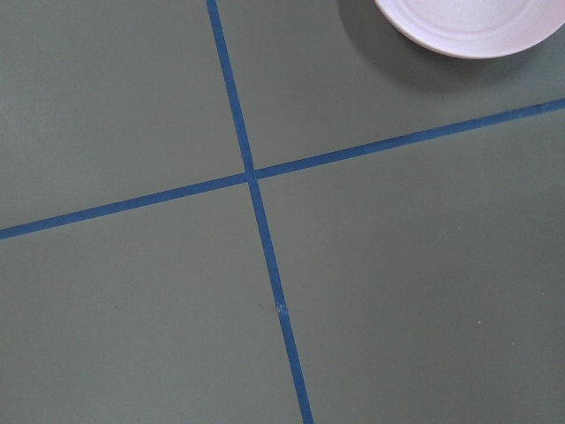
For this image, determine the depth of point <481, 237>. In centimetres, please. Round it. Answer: About 41 centimetres from the camera.
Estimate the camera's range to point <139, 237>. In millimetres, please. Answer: Its depth is about 411 millimetres.
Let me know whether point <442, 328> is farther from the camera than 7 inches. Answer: Yes.
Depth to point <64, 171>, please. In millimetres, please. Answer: It's about 414 millimetres away.
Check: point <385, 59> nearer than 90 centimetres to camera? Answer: Yes.
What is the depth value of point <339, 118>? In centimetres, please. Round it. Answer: It's 41 centimetres away.
